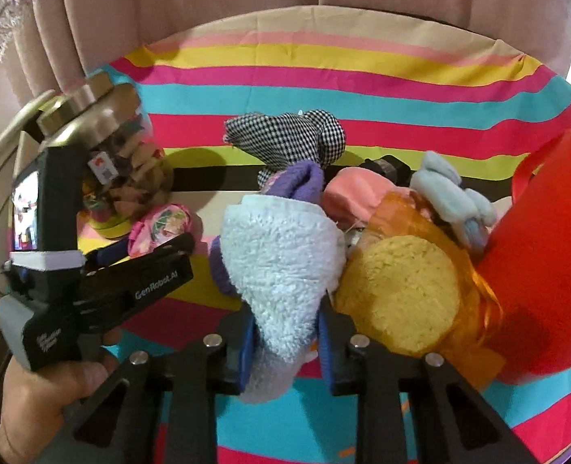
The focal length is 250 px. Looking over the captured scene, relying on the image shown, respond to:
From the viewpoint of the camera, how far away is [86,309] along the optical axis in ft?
0.28

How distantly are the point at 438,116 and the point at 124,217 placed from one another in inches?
17.59

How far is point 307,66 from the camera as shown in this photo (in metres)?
0.35

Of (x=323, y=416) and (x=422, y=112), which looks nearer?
(x=323, y=416)

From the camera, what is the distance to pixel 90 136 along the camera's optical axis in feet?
0.51

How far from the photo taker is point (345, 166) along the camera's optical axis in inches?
10.53

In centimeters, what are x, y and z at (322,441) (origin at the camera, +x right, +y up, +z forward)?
(2.3, -13.4, 11.8)

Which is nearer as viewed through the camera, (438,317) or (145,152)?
(438,317)

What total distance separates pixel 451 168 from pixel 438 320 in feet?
0.28

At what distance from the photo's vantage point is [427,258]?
11.4cm

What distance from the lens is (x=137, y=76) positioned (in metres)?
0.36

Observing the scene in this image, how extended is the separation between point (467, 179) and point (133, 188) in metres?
0.37

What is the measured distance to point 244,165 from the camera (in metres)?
0.29

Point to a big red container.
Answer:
(559, 267)

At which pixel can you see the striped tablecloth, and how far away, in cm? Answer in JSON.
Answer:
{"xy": [345, 100], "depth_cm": 34.1}

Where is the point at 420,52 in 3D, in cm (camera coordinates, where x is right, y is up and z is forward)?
(23.1, 30.5, 29.8)

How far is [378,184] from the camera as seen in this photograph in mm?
173

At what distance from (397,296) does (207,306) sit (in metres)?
0.14

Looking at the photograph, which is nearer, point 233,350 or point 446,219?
point 233,350

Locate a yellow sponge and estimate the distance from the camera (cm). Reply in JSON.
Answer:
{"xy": [401, 292], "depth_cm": 12.0}

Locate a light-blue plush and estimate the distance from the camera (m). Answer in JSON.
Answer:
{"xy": [451, 198], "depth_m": 0.108}

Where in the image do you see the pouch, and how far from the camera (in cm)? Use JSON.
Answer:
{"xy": [162, 227], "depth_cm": 21.0}

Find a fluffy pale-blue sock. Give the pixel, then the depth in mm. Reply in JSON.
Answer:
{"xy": [284, 270], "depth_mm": 101}
